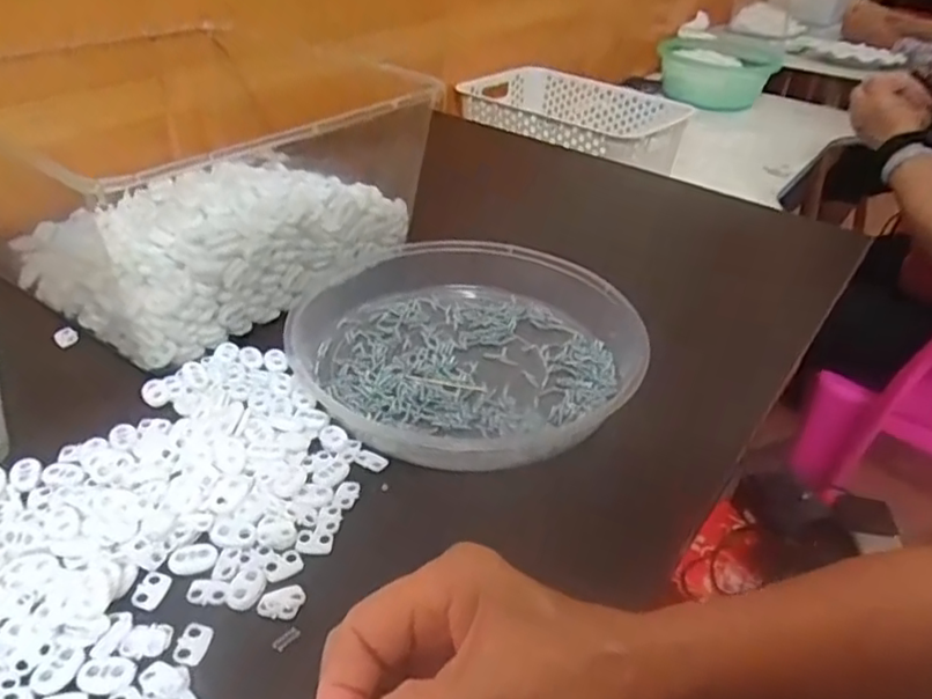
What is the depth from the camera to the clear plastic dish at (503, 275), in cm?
49.1
